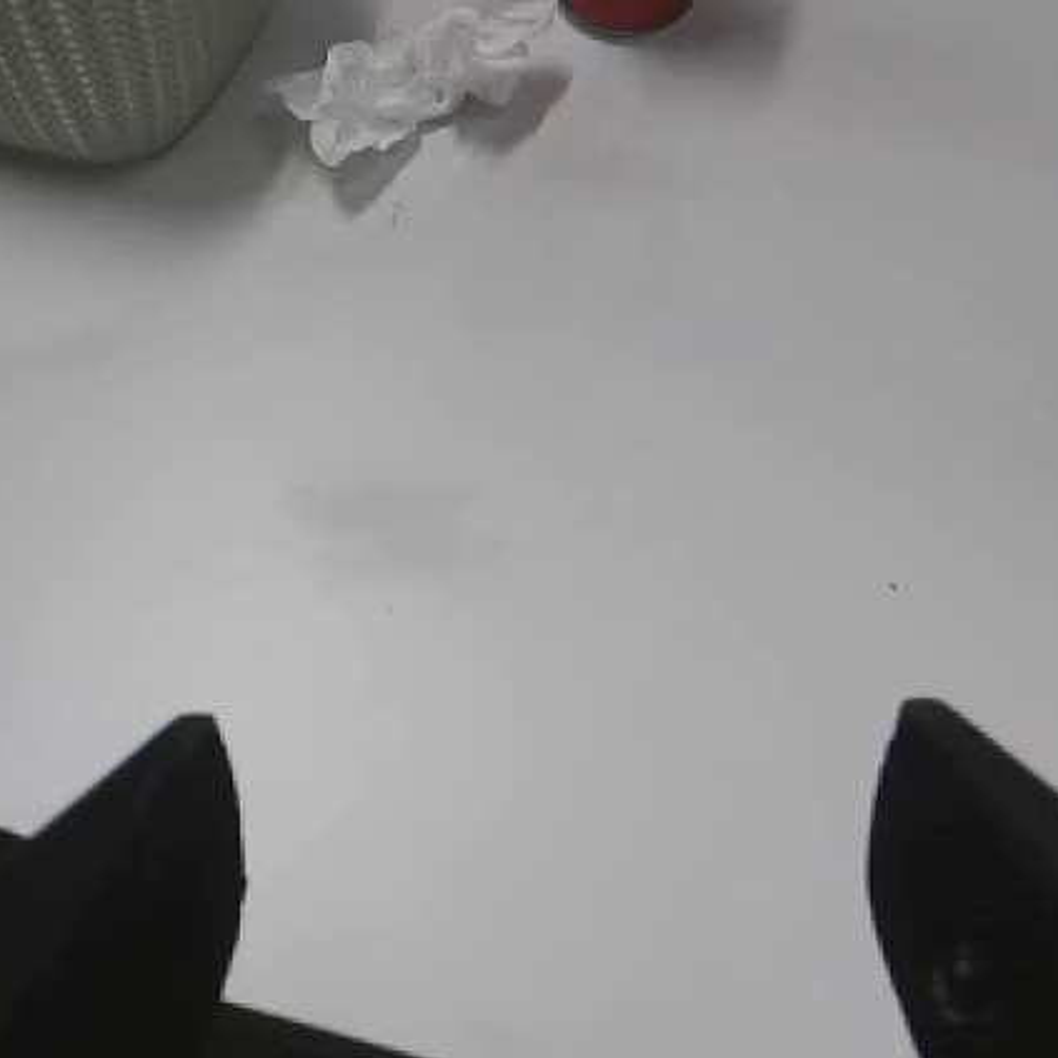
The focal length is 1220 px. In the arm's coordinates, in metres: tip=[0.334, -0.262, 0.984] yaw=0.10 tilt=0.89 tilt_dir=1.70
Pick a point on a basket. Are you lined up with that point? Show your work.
Basket: pixel (48, 63)
Spot straight below the gripper: (589, 1025)
Offset right in the picture: about -0.144 m
Offset up in the picture: about 0.249 m
Picture right, in the arm's axes = (cos(yaw), sin(yaw)) = (cos(0.10), sin(0.10)) = (0.995, 0.100)
Picture up, in the arm's axes = (-sin(yaw), cos(yaw)) = (-0.100, 0.995)
Move = offset right * picture right + offset up * picture up = -0.144 * (0.995, 0.100) + 0.249 * (-0.100, 0.995) = (-0.168, 0.233) m
Target = tip + move = (0.334, -0.262) + (-0.168, 0.233) = (0.166, -0.029) m
Length of the move = sqrt((-0.168)^2 + 0.233^2) = 0.287 m
Lined up (within 0.02 m)? 0.287 >= 0.02, so no
